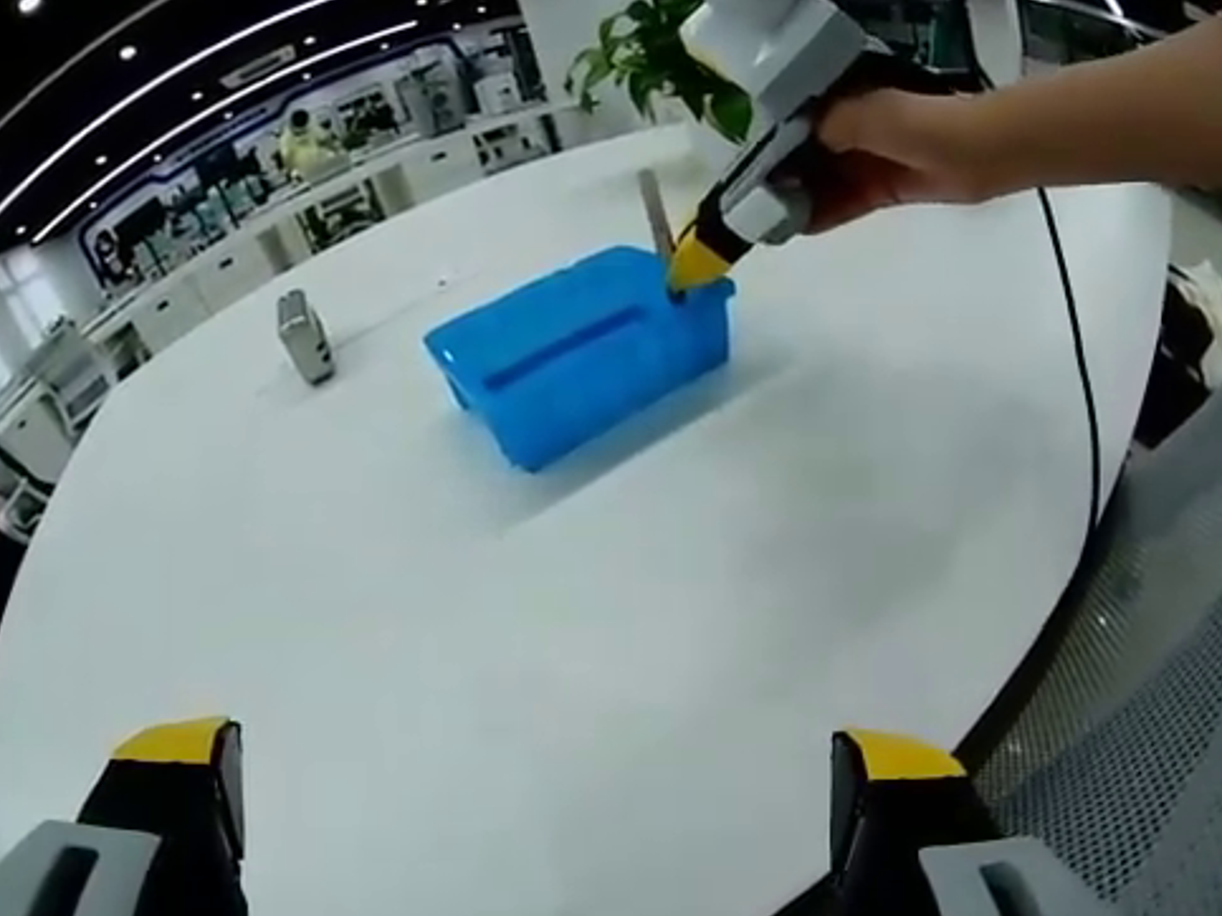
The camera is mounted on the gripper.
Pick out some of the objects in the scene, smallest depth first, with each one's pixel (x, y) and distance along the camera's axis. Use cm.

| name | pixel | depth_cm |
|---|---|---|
| blue plastic basket | [560, 360] | 36.4 |
| small gray metal object | [302, 332] | 42.8 |

